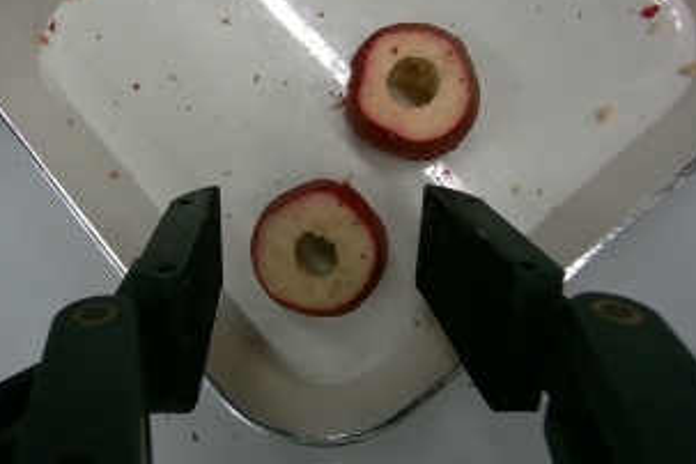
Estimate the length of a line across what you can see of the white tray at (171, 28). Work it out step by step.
True span: about 14.0 cm
Edge pixels: (49, 178), (681, 178)
Span in the image = 681 - 49 = 632 px
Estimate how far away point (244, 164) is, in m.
0.132
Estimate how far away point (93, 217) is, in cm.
12.5
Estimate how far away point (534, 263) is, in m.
0.068
